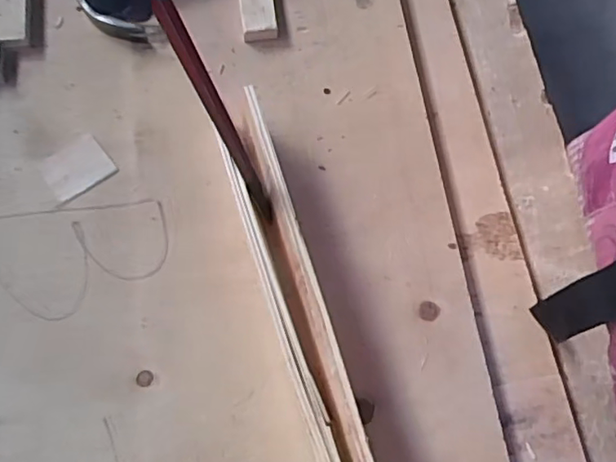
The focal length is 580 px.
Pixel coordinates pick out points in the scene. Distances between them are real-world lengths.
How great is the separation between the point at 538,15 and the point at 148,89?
1.254 metres

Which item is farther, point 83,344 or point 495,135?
point 495,135

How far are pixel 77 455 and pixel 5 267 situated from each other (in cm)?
15.1

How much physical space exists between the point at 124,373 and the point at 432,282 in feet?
0.811

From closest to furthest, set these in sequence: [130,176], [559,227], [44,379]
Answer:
[44,379], [130,176], [559,227]

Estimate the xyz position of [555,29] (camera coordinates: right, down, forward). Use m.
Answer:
(0.618, -0.502, 1.442)

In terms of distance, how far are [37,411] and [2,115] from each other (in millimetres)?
245

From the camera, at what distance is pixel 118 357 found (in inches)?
16.81

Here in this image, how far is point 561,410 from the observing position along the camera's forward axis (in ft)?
1.520

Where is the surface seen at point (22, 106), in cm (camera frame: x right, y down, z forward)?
(-24.0, -10.5, 48.6)

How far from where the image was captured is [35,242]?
17.70 inches

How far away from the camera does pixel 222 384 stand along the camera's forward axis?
1.408ft

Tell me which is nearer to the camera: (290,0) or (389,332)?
(389,332)

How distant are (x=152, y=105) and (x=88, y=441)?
272 mm

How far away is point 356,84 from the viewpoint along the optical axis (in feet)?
1.722

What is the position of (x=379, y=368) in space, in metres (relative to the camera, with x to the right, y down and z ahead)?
(0.055, 0.105, 0.441)

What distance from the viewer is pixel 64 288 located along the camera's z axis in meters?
0.440

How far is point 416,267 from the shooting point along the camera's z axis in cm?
47.0

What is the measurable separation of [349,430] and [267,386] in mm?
84

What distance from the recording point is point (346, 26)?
1.788 feet

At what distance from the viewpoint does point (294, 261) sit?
41.3 centimetres

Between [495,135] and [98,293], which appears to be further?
[495,135]

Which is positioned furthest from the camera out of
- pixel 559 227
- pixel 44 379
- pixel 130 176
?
pixel 559 227
